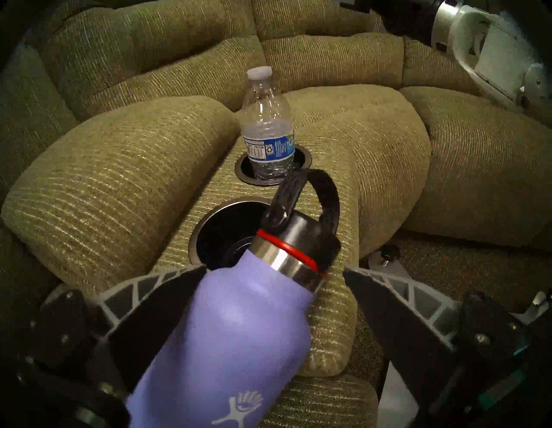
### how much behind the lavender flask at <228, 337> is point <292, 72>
66.9 cm

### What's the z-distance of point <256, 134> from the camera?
24.2 cm

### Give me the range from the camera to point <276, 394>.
8.8 cm

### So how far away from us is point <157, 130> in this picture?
22.7 cm

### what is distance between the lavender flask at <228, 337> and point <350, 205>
19.7 cm

